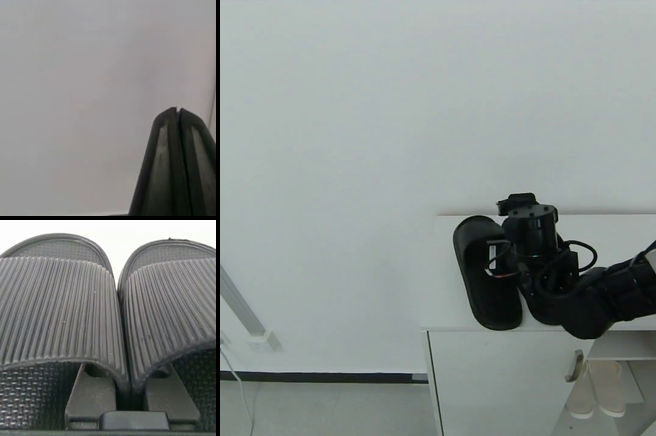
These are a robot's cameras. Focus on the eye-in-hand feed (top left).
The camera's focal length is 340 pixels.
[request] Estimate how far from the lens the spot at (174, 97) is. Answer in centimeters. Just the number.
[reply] 73.4
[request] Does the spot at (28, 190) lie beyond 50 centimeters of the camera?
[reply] yes
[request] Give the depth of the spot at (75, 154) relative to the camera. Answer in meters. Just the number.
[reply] 0.849
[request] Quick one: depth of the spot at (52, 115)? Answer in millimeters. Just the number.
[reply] 765
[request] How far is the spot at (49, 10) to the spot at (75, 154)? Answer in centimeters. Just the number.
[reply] 36.7
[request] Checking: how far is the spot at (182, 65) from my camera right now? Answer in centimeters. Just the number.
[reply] 68.2
